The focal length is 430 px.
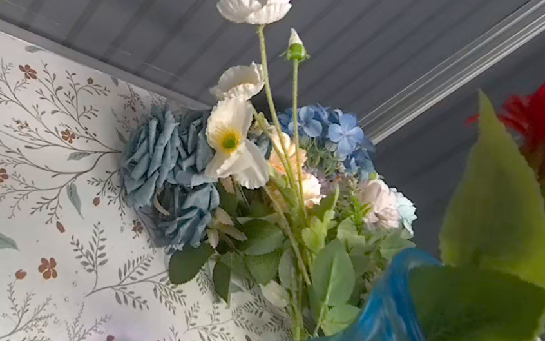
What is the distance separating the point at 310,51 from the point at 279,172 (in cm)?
30.1

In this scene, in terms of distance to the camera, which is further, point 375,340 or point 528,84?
point 528,84

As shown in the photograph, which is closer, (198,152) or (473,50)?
(198,152)

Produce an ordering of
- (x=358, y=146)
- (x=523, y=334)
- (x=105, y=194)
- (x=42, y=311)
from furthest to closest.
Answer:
(x=358, y=146) > (x=105, y=194) > (x=42, y=311) > (x=523, y=334)

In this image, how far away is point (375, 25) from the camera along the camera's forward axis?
0.686m

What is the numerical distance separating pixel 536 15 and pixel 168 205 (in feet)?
2.176

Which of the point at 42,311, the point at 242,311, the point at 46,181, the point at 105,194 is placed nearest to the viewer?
the point at 42,311

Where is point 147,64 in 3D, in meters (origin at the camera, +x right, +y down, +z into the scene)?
(-0.168, -0.135, 0.561)

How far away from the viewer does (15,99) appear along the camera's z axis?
350 millimetres

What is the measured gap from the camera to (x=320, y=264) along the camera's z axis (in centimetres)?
41.9

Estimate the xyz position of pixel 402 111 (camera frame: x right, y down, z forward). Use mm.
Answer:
(217, -102, 873)

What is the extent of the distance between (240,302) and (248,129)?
0.590ft

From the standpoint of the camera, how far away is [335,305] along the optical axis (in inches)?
16.31

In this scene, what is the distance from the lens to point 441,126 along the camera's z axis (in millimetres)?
853

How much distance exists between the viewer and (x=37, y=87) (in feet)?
1.247

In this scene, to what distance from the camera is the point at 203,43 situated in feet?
1.879

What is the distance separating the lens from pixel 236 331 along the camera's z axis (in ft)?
1.440

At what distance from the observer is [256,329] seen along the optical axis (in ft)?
1.525

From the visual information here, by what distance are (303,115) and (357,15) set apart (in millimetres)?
150

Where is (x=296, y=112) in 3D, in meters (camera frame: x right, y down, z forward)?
(0.026, -0.074, 0.613)

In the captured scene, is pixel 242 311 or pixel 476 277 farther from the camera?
pixel 242 311

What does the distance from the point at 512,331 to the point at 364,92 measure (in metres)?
0.671

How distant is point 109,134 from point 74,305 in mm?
184
